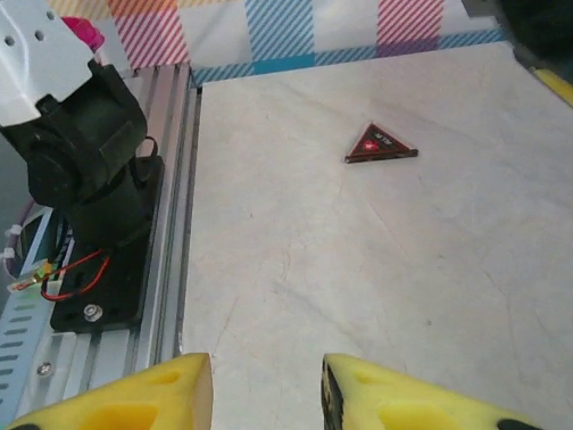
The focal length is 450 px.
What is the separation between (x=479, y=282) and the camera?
0.334m

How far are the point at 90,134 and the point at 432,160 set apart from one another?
0.998 feet

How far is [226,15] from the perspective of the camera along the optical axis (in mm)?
574

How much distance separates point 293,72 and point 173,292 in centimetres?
34.3

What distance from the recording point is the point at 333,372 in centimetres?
8.1

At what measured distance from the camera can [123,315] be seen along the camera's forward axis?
0.326m

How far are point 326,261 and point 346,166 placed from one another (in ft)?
0.382

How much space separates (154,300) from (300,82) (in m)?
0.333

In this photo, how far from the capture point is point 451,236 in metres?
0.367

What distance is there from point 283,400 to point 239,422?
0.100 ft

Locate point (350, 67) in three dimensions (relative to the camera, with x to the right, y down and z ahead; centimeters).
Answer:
(8.1, -18.6, 56.7)

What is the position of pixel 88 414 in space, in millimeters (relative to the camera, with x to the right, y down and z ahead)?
(-30, 30, 66)

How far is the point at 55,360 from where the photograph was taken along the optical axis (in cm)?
31.5

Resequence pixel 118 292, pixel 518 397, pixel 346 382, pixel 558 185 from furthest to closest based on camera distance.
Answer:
pixel 558 185
pixel 118 292
pixel 518 397
pixel 346 382

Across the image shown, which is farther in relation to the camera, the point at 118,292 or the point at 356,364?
the point at 118,292

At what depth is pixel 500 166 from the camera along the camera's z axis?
1.371 feet

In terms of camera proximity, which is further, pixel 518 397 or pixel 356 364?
pixel 518 397

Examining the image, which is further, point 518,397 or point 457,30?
point 457,30

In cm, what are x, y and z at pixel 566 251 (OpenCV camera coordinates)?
(21.1, 2.8, 34.8)

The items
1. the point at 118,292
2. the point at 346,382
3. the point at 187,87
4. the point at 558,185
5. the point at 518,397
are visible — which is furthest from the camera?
the point at 187,87

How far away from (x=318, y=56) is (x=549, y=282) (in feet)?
1.413

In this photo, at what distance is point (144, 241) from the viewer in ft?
1.232

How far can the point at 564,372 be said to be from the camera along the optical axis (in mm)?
286
